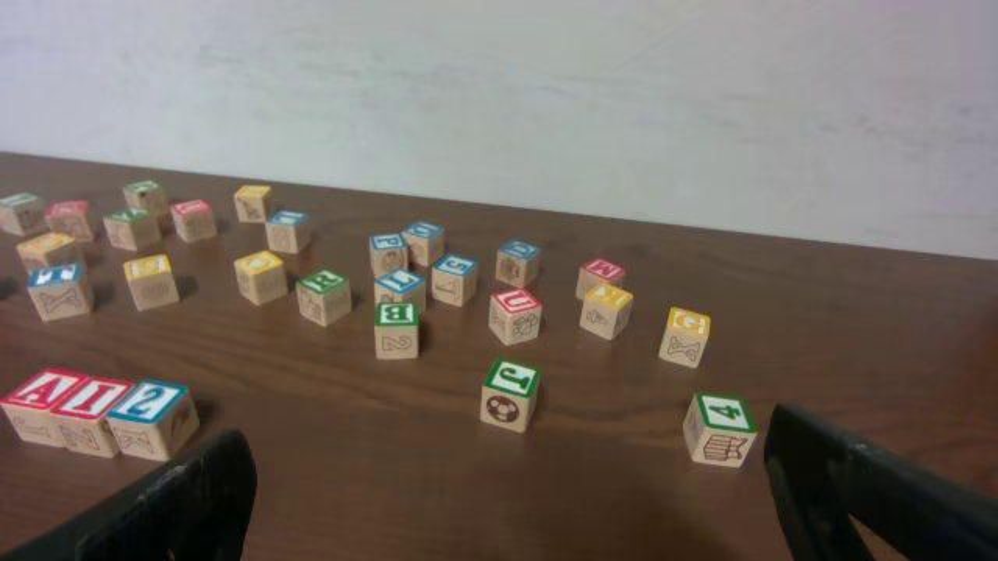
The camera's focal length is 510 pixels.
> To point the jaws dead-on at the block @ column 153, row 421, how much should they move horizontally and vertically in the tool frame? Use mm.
182 mm left, 109 mm down
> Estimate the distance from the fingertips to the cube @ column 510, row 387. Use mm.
218 mm
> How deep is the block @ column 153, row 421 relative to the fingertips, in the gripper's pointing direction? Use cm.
13.8 cm
